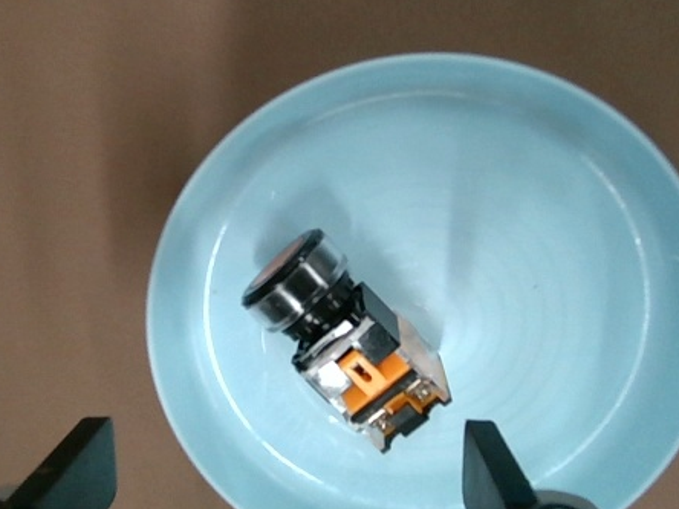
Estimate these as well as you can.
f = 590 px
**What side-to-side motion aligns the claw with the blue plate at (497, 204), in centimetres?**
6.7 centimetres to the right.

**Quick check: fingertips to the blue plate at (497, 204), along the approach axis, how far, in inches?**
1.5 inches.

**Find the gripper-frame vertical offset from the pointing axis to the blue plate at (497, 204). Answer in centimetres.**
6.8 centimetres up.

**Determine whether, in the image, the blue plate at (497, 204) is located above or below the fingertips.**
Above.

